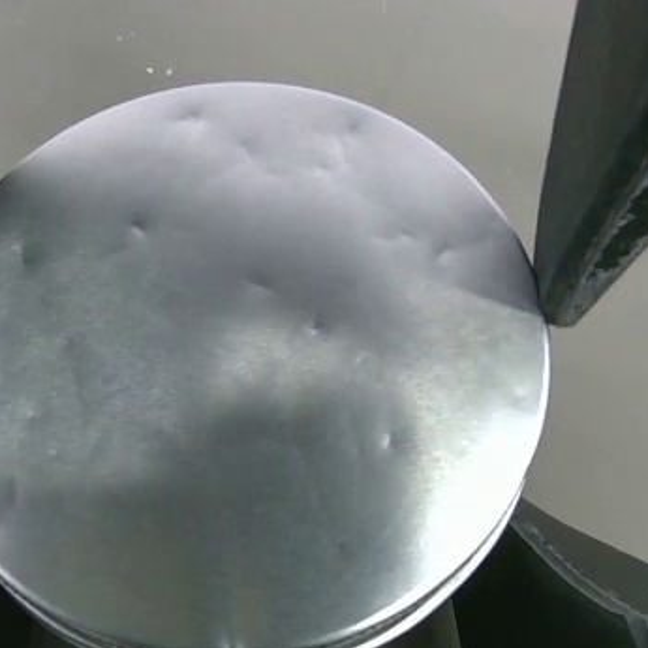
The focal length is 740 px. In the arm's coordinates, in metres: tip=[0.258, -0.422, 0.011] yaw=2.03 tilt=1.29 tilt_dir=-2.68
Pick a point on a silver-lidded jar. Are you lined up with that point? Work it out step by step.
Silver-lidded jar: pixel (233, 346)
Spot straight below the gripper: (251, 484)
Offset right in the picture ≈ 0.000 m
Offset up in the picture ≈ -0.001 m
Picture right, in the arm's axes = (cos(yaw), sin(yaw)) = (cos(2.03), sin(2.03)) = (-0.443, 0.896)
Picture up, in the arm's axes = (-sin(yaw), cos(yaw)) = (-0.896, -0.443)
Move = offset right × picture right + offset up × picture up = 0.000 × (-0.443, 0.896) + (-0.001) × (-0.896, -0.443) = (0.001, 0.000) m
Target = tip + move = (0.258, -0.422) + (0.001, 0.000) = (0.259, -0.422) m
Distance to move = √(0.001² + 0.000²) = 0.001 m
Lined up (within 0.02 m)? 0.001 < 0.02, so yes
